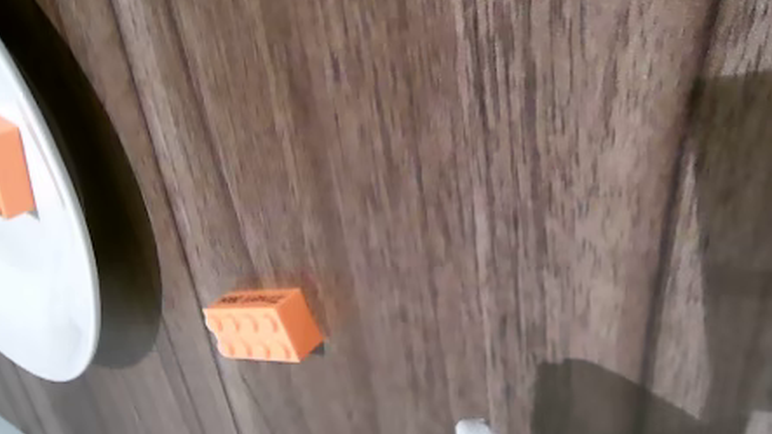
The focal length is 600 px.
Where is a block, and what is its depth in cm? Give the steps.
Position in the image: (253, 323)
Edges: (264, 290), (264, 359)
Span in the image = 359 − 290 = 69 px
True span ≈ 1.9 cm
Depth = focal length × true span / span in the image = 600 × 1.9 / 69 = 16.5 cm
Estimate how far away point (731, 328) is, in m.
0.103
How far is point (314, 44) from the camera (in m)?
0.131
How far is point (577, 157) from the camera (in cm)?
10.7
